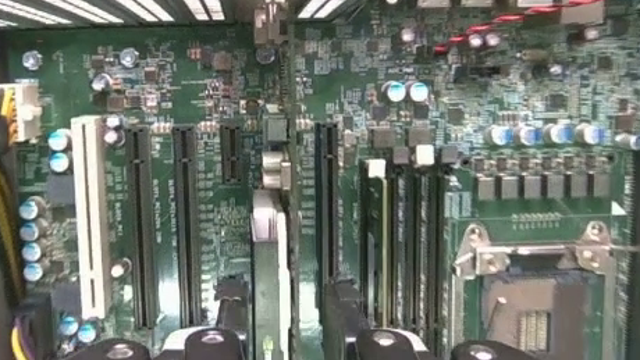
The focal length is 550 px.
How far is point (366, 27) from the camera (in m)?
0.24
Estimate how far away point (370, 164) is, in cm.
22.2
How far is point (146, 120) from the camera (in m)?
0.24
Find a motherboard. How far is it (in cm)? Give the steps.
Pixel: (454, 178)
Endpoints: (21, 232), (632, 190)
Apparent size = sqrt((632 - 21)^2 + (232 - 190)^2) = 612 px
Real size ≈ 27.2 cm
Distance from the camera = focal length * real size / apparent size = 550 * 27.2 / 612 = 24.4 cm
